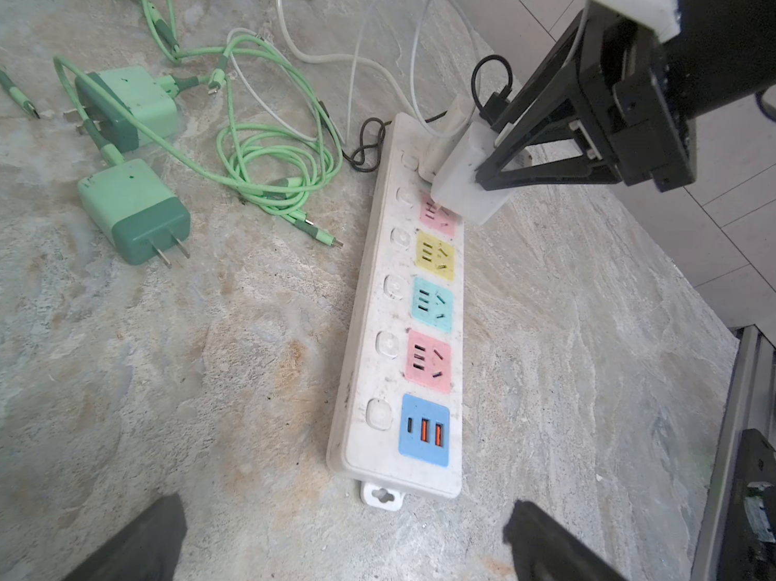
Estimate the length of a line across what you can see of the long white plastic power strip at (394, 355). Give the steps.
Real size ≈ 30.8 cm
Edge pixels: (393, 510), (398, 114)
Size in the image = √((398 − 393)² + (510 − 114)²) = 396 px
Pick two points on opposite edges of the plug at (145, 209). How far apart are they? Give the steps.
Real size ≈ 4.3 cm
Edge pixels: (108, 239), (170, 190)
Size in the image = √((170 − 108)² + (239 − 190)²) = 79 px
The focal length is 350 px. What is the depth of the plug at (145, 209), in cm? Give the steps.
Depth = focal length × real size ÷ size in the image = 350 × 4.3 ÷ 79 = 19.1 cm
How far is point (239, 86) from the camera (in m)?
0.308
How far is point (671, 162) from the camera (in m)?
0.161
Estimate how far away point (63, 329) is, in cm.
18.6
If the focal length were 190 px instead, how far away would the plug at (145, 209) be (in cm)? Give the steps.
Depth = focal length × real size ÷ size in the image = 190 × 4.3 ÷ 79 = 10.3 cm
